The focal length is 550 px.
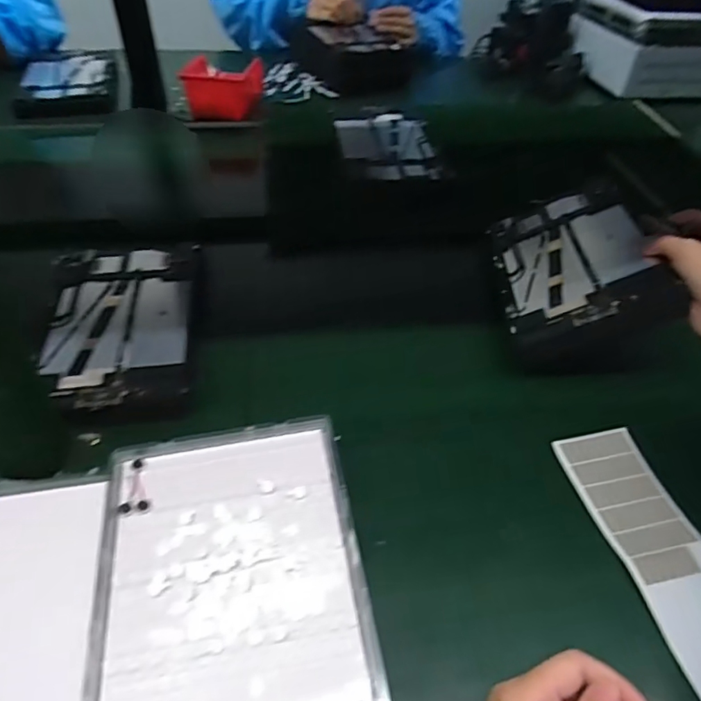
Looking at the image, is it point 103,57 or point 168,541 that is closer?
point 168,541

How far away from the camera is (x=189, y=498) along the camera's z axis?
1.297 feet

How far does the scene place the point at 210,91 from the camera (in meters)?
0.921

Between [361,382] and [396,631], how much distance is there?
0.791 ft

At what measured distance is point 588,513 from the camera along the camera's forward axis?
1.439ft

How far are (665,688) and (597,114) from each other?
0.959 metres

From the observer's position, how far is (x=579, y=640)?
0.365 meters

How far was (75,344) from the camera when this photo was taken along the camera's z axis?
0.526 meters

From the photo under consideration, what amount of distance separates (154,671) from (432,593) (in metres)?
0.183

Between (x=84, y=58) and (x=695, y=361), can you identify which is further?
(x=84, y=58)

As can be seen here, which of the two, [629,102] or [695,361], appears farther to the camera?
[629,102]

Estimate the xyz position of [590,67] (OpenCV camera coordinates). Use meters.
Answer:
(0.504, -0.594, 1.156)

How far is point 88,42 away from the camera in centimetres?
121.7

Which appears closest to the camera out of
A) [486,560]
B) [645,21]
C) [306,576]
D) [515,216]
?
[306,576]

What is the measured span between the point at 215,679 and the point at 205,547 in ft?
0.264

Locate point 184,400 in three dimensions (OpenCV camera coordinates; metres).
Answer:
(-0.150, 0.045, 0.498)

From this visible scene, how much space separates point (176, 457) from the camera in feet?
1.379

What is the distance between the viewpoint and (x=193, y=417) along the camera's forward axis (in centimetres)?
49.7

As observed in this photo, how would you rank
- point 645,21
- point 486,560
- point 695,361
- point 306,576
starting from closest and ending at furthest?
point 306,576, point 486,560, point 695,361, point 645,21

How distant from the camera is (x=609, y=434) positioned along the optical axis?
495mm

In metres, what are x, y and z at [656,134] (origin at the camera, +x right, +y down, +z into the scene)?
(0.518, -0.364, 0.930)

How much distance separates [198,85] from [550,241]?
0.642m

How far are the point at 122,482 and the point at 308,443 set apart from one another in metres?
0.139
